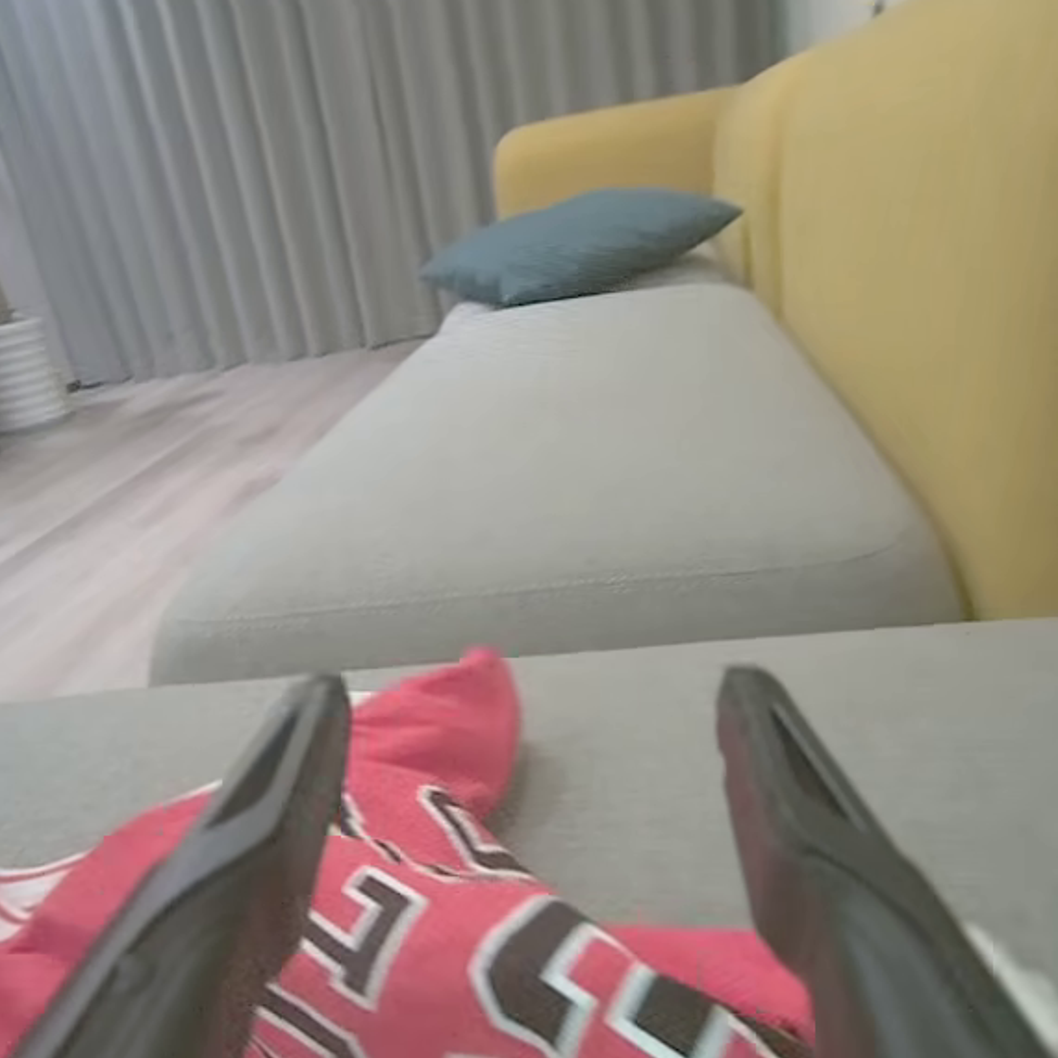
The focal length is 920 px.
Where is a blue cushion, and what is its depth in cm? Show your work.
Location: (564, 251)
Edge pixels: (447, 288), (720, 201)
Apparent span = sqrt((720 - 447)^2 + (288 - 201)^2) = 287 px
Real span ≈ 51.3 cm
Depth = focal length * real span / apparent span = 920 * 51.3 / 287 = 164.4 cm
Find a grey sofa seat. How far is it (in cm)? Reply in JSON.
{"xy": [604, 482], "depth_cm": 65.5}
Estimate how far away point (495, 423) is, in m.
0.827
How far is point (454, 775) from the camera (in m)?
0.280
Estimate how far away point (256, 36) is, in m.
3.289
